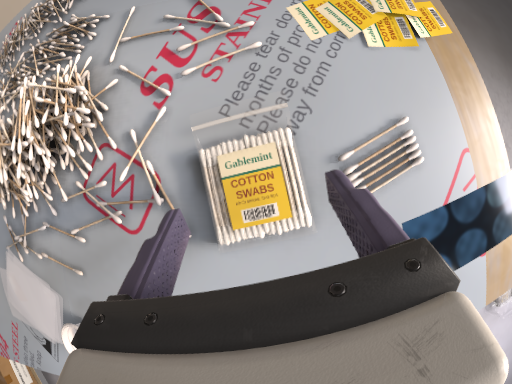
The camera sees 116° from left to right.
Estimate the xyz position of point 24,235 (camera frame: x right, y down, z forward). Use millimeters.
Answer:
(-275, 52, 208)

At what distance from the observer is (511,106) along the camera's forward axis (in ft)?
2.10

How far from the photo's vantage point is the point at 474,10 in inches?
25.65

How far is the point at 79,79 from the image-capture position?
194mm

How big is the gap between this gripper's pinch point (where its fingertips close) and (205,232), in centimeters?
6.3

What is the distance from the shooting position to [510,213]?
0.544ft

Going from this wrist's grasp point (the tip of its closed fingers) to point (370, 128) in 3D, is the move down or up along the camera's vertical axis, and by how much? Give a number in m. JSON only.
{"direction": "up", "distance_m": 0.058}

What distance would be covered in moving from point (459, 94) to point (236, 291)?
0.846 ft

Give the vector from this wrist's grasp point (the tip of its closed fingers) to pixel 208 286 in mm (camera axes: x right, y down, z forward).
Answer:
(-38, 70, 43)

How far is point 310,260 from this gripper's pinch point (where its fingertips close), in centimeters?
7.2

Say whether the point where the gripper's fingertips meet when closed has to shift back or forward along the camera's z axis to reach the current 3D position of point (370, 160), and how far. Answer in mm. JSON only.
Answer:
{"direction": "forward", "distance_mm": 31}

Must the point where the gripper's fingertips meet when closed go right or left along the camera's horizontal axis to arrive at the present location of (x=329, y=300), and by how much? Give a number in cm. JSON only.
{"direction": "right", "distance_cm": 1.8}

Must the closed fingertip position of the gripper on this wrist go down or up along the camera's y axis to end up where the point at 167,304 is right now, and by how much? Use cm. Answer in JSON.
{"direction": "down", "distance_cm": 2.5}

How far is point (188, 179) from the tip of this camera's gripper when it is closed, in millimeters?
72

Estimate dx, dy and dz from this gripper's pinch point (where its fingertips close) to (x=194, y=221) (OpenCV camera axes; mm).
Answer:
(-48, 16, 44)

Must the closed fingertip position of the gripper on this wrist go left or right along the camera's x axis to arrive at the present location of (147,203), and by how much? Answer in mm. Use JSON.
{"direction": "left", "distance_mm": 91}

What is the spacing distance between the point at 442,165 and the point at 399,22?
5.64 inches

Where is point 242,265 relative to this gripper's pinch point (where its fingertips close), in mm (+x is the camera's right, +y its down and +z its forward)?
(-9, 50, 40)

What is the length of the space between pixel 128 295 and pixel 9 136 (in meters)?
0.24

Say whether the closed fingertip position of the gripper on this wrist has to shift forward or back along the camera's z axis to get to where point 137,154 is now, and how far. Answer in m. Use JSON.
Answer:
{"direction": "forward", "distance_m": 0.050}
